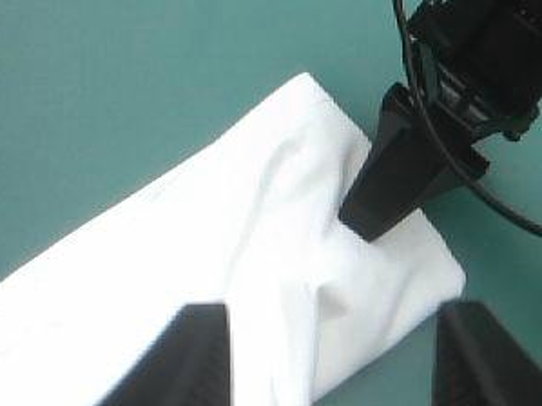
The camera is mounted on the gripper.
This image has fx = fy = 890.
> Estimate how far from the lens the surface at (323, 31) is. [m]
0.514 m
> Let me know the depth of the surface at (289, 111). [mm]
479 mm
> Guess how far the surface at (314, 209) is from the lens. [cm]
45.6 cm
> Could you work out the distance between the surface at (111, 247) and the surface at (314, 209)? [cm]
10.2 cm
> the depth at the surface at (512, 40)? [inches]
14.2 in
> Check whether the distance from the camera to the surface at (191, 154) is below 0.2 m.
nope
